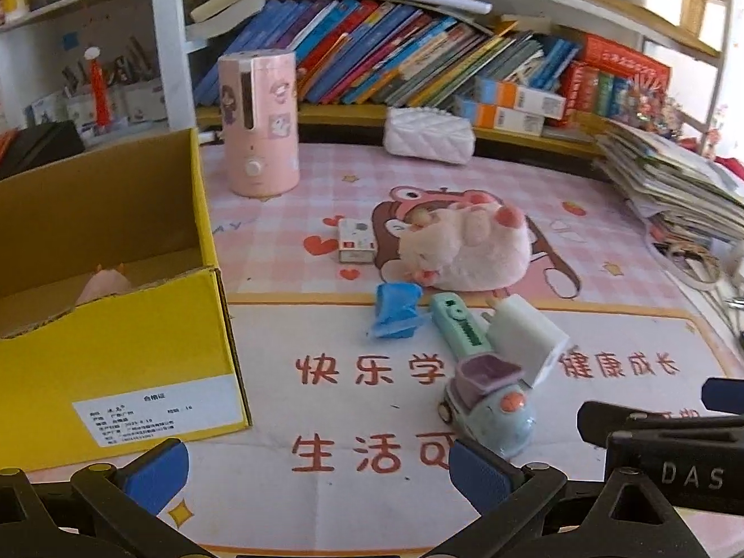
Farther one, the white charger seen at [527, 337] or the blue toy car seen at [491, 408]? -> white charger
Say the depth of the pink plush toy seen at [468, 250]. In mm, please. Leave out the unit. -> 295
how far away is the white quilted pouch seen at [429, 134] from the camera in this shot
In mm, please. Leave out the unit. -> 498
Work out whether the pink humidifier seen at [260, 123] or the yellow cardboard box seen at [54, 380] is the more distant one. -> pink humidifier
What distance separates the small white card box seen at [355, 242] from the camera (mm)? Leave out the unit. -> 359
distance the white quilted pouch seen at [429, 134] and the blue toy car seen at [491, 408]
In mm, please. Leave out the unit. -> 425
